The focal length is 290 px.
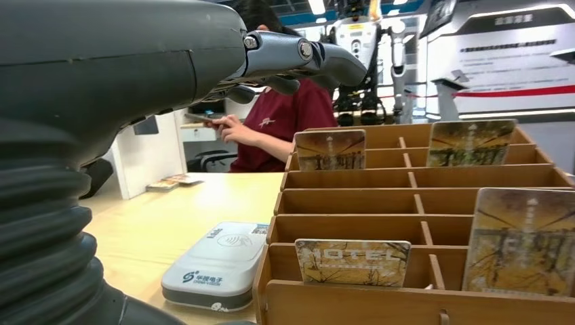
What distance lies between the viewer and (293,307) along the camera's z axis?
0.15 metres

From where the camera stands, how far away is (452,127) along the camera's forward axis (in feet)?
0.64
